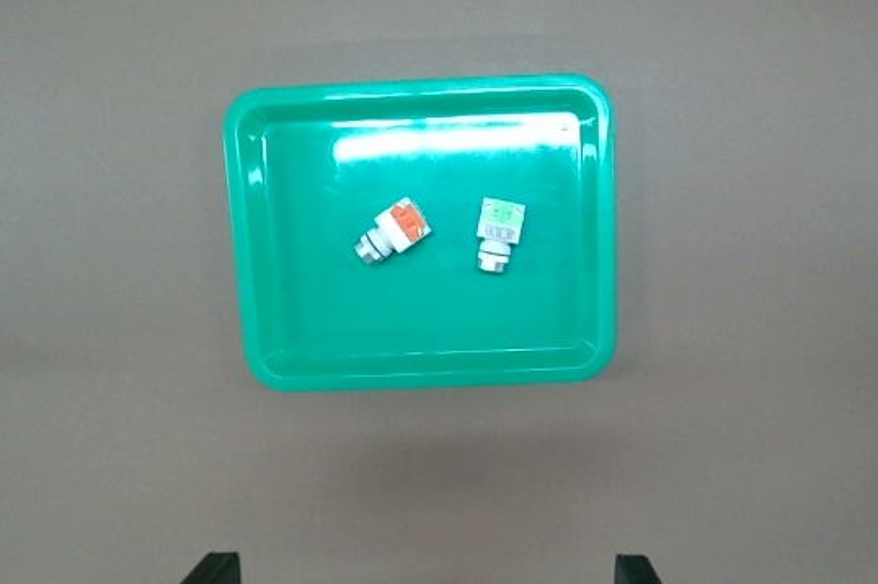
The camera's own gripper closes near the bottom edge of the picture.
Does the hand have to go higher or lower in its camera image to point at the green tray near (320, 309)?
up
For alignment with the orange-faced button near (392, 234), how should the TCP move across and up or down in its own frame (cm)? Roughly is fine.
left 6; up 11
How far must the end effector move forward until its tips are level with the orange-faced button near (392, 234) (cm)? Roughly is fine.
39
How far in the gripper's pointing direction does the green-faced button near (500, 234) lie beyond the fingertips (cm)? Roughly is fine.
39
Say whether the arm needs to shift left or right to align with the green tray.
left
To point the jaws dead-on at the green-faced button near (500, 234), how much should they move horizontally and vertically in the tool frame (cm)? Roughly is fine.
right 4; up 11
